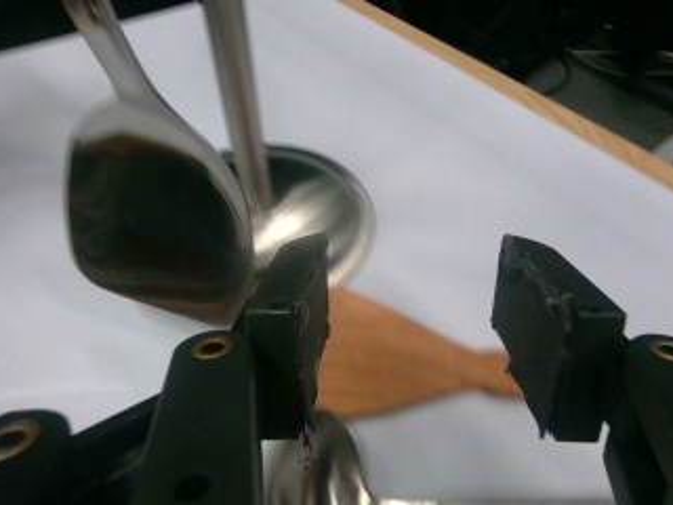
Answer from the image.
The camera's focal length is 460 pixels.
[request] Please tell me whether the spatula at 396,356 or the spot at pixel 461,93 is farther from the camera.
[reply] the spot at pixel 461,93
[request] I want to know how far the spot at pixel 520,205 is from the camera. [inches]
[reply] 12.5 inches
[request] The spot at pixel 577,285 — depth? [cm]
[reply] 7.6 centimeters
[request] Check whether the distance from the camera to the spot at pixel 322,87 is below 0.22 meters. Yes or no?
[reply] no
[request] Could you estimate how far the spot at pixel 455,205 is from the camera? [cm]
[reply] 31.8 centimeters
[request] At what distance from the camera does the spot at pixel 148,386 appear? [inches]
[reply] 9.2 inches
